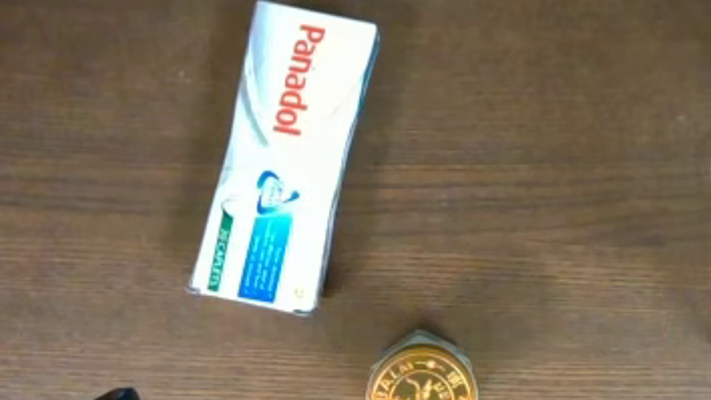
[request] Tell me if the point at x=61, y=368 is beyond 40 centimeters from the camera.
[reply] no
